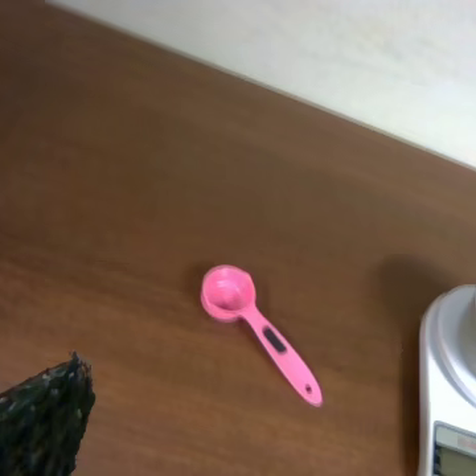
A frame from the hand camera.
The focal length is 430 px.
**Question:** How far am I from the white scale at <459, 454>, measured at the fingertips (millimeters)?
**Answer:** 319 millimeters.

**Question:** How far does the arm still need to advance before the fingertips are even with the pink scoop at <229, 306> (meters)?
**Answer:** 0.244 meters.

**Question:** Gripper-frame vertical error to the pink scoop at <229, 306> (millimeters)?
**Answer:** 149 millimeters down.

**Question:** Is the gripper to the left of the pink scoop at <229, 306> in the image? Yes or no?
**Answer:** No.

